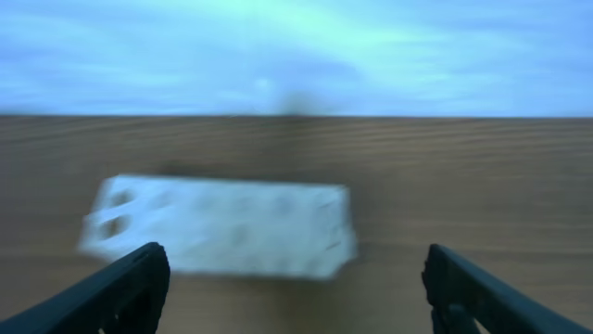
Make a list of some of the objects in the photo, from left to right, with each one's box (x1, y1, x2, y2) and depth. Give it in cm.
- light blue plastic sheet: [0, 0, 593, 117]; 30.0 cm
- white perforated plate: [80, 174, 356, 279]; 21.7 cm

